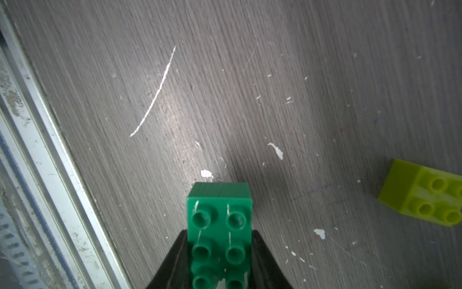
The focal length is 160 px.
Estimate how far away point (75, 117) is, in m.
0.146
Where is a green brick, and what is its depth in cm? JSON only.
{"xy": [219, 203], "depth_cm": 7.7}
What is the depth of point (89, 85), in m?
0.139
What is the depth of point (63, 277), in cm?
17.5
